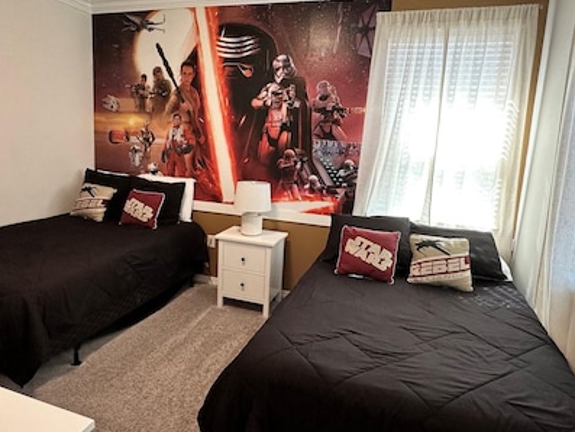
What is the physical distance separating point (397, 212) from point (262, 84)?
1422 mm

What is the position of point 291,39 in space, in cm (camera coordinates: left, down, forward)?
(-3, -134, 297)

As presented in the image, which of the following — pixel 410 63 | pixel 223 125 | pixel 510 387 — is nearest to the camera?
pixel 510 387

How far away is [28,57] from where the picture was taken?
3009 mm

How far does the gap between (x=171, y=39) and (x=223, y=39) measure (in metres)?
0.48

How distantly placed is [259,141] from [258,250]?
2.89 ft

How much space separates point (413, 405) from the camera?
4.51 ft

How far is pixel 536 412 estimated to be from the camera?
135 cm

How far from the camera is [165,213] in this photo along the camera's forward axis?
3.27 metres

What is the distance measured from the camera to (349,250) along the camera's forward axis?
2.55 metres

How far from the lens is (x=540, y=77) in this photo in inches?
99.1

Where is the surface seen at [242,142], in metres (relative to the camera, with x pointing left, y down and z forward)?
(0.37, -0.60, 3.24)

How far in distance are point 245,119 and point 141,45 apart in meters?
1.17

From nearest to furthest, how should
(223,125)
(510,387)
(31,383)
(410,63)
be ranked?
(510,387) < (31,383) < (410,63) < (223,125)

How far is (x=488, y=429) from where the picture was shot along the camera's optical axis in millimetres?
1298

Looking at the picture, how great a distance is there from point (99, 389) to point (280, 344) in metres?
1.13

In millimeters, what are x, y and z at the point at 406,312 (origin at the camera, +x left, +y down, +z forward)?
(-587, 470, 2023)

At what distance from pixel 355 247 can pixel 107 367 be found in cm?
161

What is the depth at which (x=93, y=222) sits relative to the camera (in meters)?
3.22

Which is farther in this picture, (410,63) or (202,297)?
(202,297)

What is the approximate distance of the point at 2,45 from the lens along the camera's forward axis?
2.80 meters

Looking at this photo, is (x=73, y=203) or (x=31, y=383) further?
(x=73, y=203)
